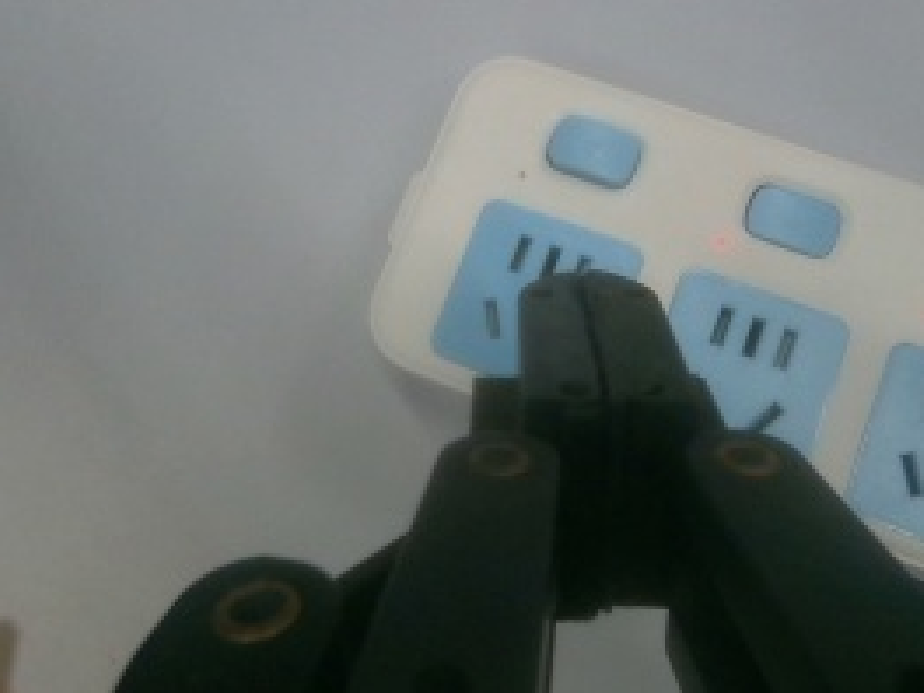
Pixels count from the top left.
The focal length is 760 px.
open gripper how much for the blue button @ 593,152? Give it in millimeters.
Roughly 13 millimeters.
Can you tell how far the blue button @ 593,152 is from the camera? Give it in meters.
Close to 0.158 meters.
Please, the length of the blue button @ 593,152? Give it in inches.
I'd say 0.7 inches.
